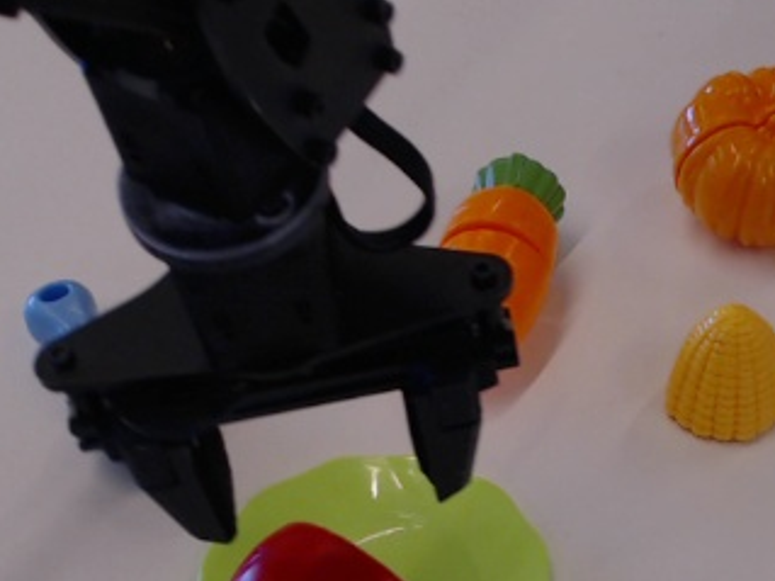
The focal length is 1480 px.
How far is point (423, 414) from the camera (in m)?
0.327
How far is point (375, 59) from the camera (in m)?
0.266
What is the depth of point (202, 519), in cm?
35.1
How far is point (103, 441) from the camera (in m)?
0.333
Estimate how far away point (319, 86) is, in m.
0.252
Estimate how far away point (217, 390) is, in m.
0.328
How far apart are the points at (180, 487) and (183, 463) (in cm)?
1.0
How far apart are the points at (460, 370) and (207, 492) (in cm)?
6.8
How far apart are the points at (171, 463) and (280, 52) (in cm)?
11.1
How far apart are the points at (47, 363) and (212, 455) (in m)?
0.054
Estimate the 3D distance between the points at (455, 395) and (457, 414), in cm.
0.8
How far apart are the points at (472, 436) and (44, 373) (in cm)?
9.4
